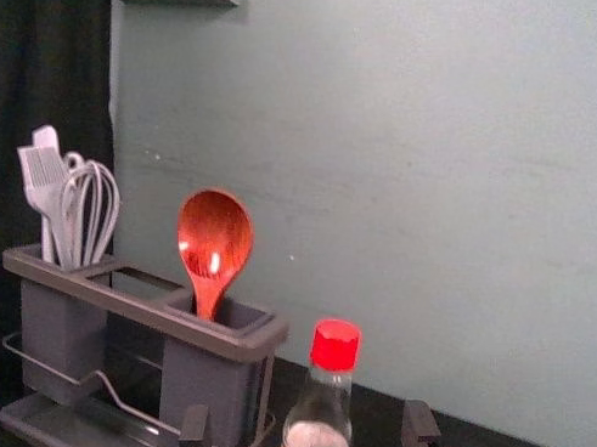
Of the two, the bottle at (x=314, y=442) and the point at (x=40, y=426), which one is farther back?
the point at (x=40, y=426)
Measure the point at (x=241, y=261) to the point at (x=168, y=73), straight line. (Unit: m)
about 0.718 m
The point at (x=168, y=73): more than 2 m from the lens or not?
no
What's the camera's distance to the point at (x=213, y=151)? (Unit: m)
about 0.936 m
